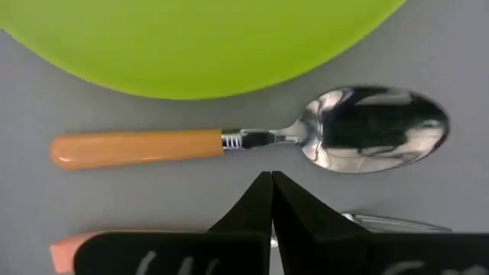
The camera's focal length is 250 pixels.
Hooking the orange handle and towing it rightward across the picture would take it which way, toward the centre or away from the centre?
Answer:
Toward the centre
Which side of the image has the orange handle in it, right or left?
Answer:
Left
